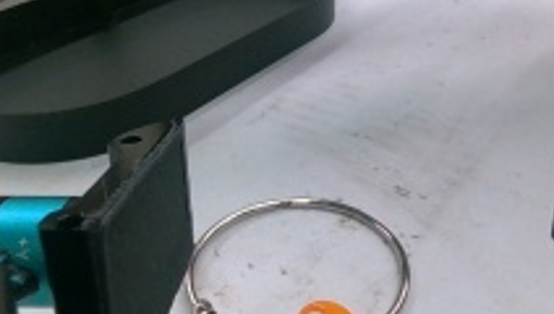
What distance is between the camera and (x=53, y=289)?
0.248ft

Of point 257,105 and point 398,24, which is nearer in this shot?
point 257,105

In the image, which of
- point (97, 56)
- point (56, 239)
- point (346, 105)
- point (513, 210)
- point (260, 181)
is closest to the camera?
point (56, 239)

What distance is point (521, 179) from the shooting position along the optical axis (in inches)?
10.70

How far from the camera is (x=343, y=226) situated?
252mm

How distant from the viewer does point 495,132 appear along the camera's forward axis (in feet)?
0.998

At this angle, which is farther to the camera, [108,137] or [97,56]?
[97,56]

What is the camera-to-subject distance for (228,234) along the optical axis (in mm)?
252

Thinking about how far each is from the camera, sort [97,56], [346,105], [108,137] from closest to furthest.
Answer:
[108,137], [346,105], [97,56]

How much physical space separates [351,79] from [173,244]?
0.906 feet

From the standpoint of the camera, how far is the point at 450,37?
40.2cm

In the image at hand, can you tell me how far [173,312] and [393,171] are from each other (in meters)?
0.126

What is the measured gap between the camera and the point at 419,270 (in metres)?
0.229

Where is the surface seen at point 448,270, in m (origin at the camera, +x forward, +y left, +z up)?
(0.228, -0.070, -0.047)

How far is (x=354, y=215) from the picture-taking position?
0.255 meters

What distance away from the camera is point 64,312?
0.249 feet

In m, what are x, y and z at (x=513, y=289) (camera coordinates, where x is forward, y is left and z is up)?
(0.218, -0.094, -0.052)

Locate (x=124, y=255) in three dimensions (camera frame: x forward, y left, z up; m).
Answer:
(0.079, 0.021, -0.013)

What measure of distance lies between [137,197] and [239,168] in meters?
0.206

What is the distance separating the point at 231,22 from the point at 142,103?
16.0cm

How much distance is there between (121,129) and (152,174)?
221mm

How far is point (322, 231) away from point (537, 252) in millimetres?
92
